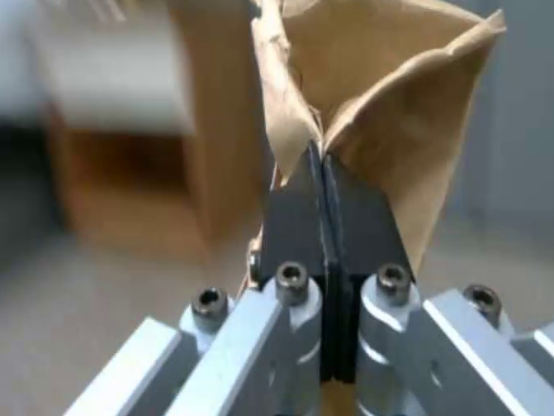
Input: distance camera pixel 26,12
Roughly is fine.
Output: about 85cm
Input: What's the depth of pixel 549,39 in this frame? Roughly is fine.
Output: about 75cm
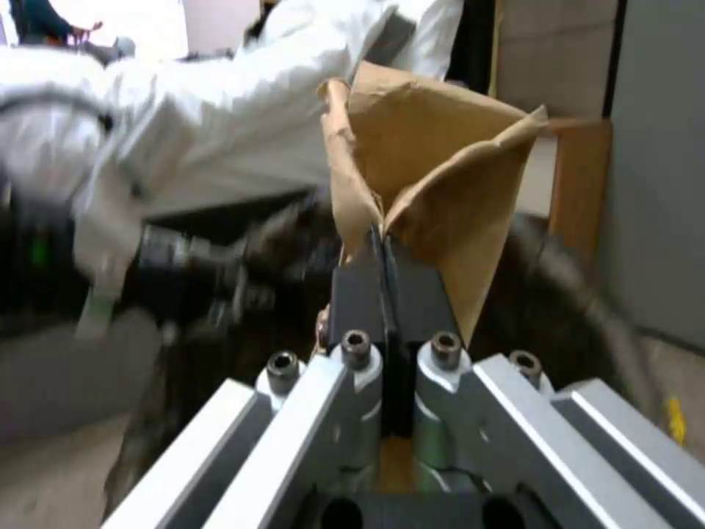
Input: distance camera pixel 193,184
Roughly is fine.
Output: about 71cm
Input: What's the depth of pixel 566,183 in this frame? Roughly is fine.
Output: about 81cm
